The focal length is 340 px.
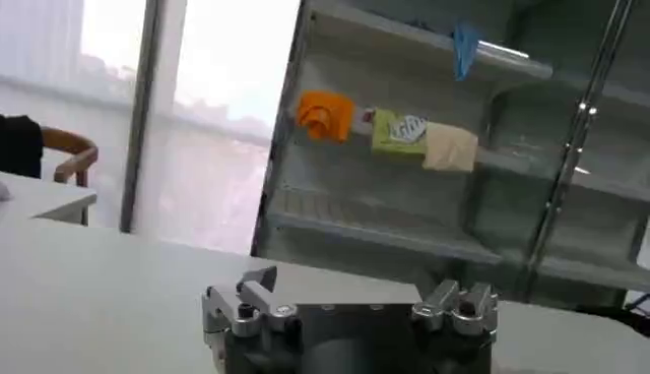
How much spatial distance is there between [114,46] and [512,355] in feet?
6.368

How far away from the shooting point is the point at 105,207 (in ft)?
5.680

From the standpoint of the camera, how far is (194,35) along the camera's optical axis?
5.228 feet

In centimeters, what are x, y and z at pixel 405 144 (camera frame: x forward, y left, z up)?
(114.1, -27.1, 15.8)

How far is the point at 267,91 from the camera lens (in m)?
1.641

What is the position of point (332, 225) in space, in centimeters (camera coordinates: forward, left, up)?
(118.6, -2.3, -11.9)

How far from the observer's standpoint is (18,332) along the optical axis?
327 mm

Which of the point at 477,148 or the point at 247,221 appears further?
the point at 247,221

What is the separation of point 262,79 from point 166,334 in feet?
4.755

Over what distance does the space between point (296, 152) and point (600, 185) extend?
1213 mm

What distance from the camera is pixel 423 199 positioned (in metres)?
1.597

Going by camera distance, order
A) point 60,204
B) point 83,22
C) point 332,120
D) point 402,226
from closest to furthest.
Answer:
point 60,204 → point 332,120 → point 402,226 → point 83,22

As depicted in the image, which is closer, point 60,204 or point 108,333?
point 108,333

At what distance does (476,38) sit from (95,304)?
1.287 meters

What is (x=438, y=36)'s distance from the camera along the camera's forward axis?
44.56 inches

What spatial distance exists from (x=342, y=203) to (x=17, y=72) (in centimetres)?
166.7

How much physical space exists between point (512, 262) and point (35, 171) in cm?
200.1

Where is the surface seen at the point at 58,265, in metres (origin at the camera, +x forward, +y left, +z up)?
(0.448, 0.361, -0.101)

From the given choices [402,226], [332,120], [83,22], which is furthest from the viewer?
[83,22]

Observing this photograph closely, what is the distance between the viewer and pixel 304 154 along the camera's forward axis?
1.508m

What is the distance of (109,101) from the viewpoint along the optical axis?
164.0 centimetres

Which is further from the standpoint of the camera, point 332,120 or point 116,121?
point 116,121

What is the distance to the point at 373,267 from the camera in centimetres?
160.0
